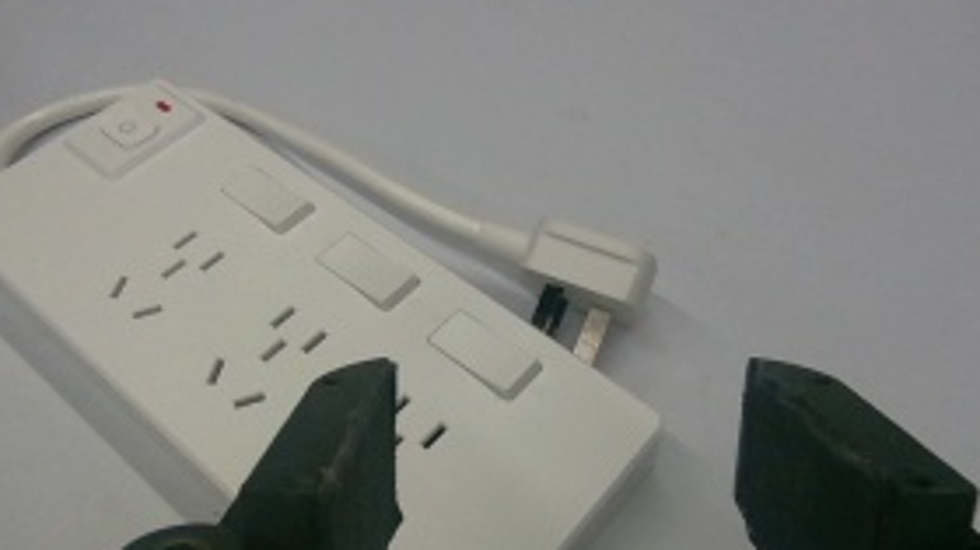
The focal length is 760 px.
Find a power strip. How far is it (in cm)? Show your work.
Pixel: (204, 271)
Endpoints: (192, 467), (381, 228)
Size in pixels = √((381 − 192)² + (467 − 228)²) = 305 px
Physical size ≈ 8.6 cm
Distance from the camera = focal length × physical size ÷ size in pixels = 760 × 8.6 ÷ 305 = 21.4 cm
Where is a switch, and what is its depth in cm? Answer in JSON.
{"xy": [502, 366], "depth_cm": 19.6}
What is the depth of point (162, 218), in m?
0.225
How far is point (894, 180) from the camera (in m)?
0.271
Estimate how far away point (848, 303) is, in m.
0.242
